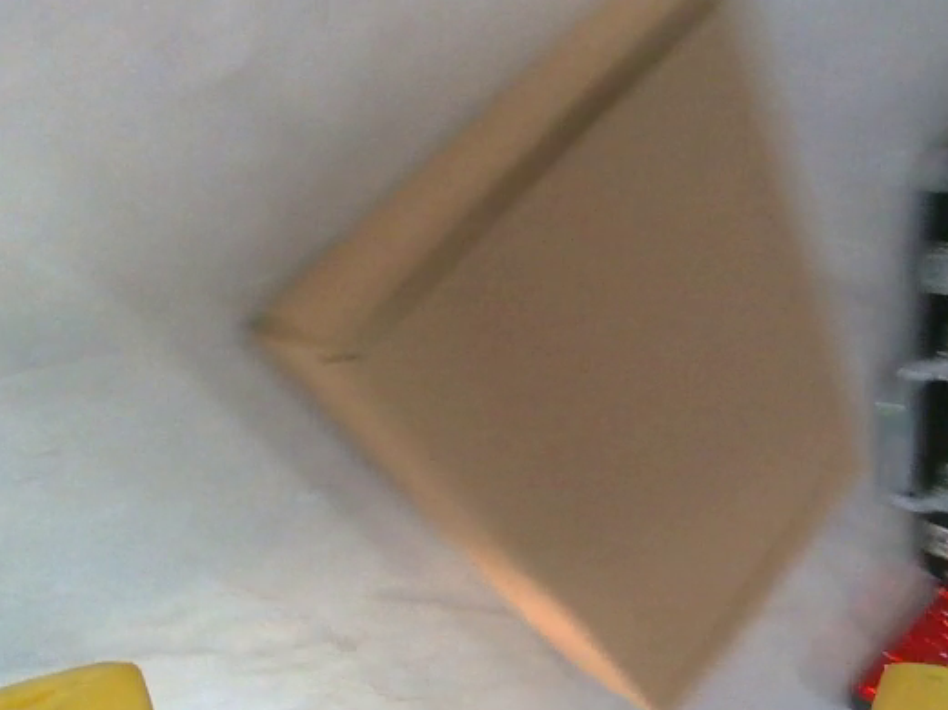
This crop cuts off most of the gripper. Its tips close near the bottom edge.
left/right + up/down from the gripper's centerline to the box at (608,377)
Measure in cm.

2.7 cm to the right; 0.2 cm up.

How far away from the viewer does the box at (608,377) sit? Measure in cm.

19.1 cm.

